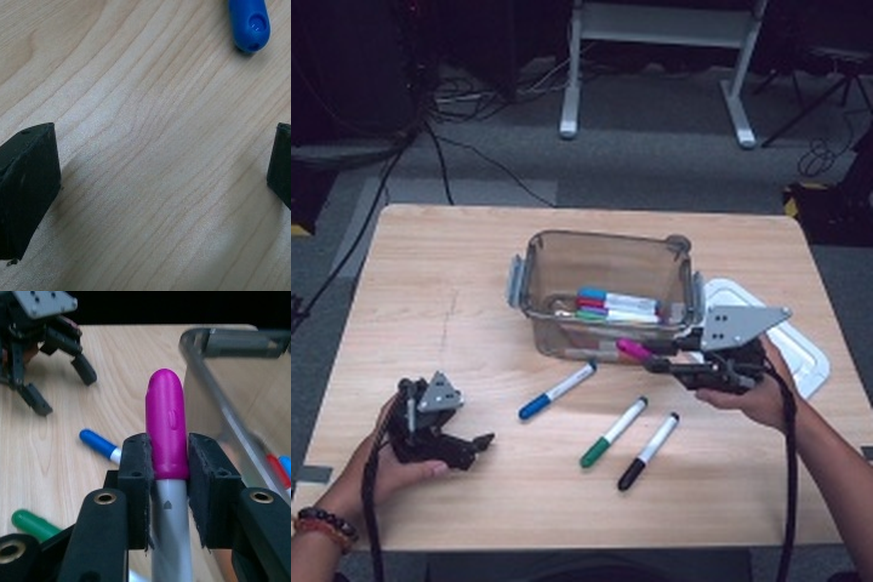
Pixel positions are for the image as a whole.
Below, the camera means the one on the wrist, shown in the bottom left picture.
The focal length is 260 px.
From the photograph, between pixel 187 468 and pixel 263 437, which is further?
pixel 263 437

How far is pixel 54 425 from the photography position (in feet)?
1.013

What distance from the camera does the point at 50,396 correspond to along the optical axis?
1.117 feet

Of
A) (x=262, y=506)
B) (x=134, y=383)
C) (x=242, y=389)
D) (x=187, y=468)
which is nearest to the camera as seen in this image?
(x=262, y=506)

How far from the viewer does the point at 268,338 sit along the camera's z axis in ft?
0.867

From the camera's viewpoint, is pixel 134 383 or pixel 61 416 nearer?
pixel 61 416

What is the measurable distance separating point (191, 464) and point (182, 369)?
1.187 ft

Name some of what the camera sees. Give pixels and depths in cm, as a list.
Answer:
- pink marker (166, 428): 10.3 cm

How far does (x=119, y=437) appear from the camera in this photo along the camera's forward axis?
31.1 cm

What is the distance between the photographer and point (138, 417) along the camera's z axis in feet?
1.110

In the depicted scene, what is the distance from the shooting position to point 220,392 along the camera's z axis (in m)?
0.178

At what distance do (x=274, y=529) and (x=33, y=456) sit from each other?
263 millimetres

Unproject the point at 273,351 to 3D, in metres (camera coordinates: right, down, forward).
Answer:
(0.134, -0.090, 0.274)

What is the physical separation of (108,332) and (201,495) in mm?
455

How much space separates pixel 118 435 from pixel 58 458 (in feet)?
0.237

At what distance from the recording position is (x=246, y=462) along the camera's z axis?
14.6 cm

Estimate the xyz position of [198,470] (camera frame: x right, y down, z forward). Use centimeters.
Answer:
(1.7, 1.1, 8.3)

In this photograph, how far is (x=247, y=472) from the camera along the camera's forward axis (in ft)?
0.480
